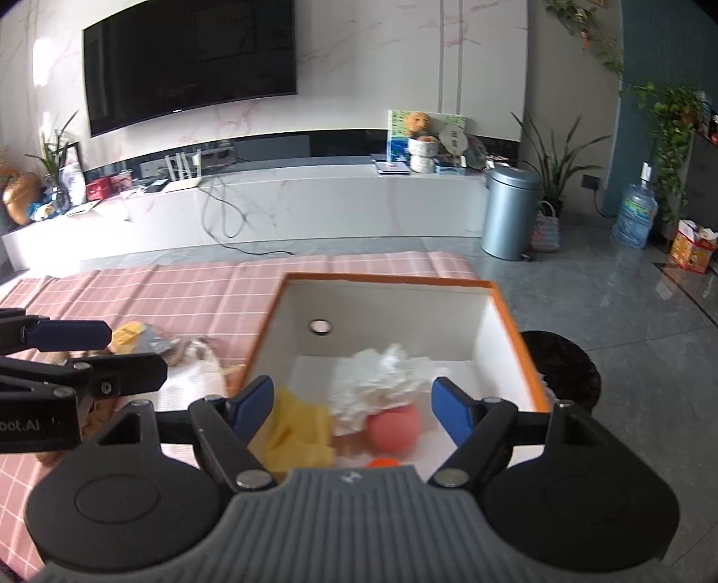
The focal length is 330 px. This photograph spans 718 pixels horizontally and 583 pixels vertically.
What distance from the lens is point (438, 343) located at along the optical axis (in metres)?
0.364

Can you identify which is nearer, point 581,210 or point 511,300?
point 511,300

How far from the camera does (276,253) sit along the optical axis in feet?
4.830

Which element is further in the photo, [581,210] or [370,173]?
[581,210]

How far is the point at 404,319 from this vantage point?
34.6 centimetres

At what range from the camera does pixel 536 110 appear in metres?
1.427

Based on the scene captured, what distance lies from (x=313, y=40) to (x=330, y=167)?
669mm

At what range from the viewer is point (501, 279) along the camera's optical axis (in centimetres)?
130.2

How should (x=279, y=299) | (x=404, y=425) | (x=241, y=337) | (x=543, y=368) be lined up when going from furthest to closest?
(x=543, y=368) → (x=241, y=337) → (x=279, y=299) → (x=404, y=425)

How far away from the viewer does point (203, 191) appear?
54.56 inches

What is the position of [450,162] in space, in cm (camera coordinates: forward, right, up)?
(149.0, 46.4, 68.1)

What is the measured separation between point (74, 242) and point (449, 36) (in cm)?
231.9

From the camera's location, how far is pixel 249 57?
116.5 cm

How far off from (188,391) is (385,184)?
1329 millimetres

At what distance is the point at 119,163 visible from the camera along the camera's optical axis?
147.4cm

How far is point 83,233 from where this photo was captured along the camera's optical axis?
141.8cm

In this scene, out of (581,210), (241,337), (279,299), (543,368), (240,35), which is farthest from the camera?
(581,210)

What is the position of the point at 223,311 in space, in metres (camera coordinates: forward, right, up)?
(0.467, -0.191, -0.013)

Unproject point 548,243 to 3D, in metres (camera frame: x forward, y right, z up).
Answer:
(1.461, 0.966, 0.295)

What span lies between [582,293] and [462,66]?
1.221 meters

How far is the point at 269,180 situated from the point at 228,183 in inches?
7.78

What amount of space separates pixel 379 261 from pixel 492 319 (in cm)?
29.1
